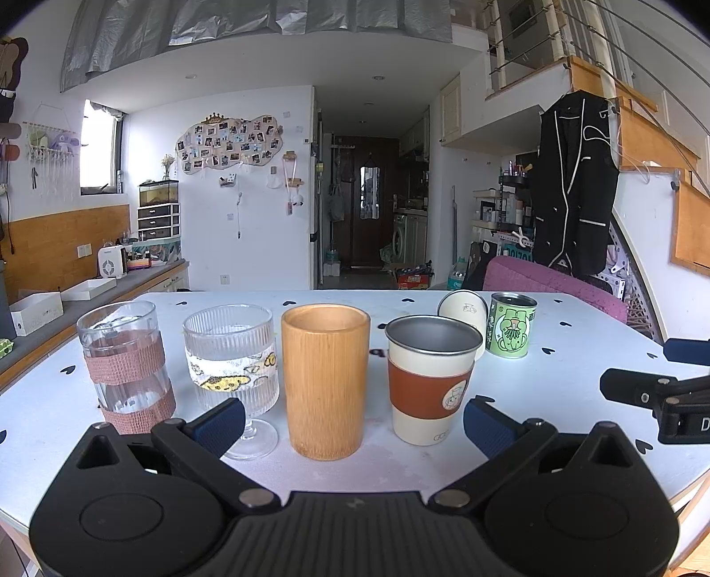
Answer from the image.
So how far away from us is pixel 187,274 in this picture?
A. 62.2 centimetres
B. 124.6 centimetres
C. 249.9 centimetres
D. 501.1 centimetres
C
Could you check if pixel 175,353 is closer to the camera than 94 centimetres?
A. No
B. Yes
B
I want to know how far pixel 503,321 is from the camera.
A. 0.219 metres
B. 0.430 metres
B
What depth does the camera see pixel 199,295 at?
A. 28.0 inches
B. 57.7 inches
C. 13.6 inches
A
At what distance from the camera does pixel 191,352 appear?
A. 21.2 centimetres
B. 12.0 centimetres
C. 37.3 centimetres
A
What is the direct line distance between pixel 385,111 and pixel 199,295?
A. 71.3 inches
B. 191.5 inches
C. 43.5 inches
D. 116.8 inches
D
